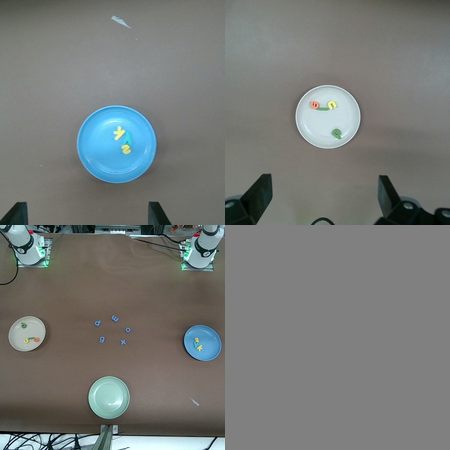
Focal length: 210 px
[request] How much does the wrist need to advance for the fingertips to be even with the blue plate @ [94, 158], in centimeters?
[reply] about 36.9 cm
